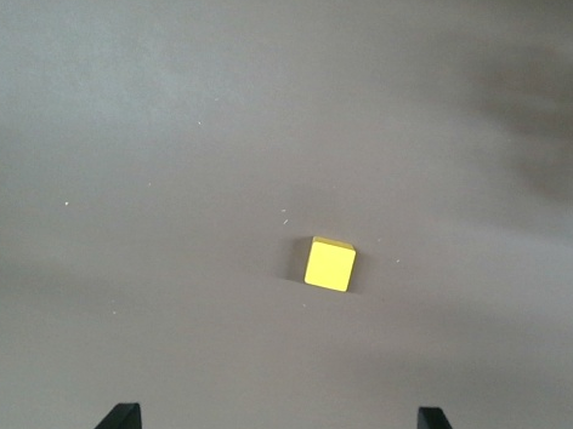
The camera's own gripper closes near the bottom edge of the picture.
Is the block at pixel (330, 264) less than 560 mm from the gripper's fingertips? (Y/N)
Y
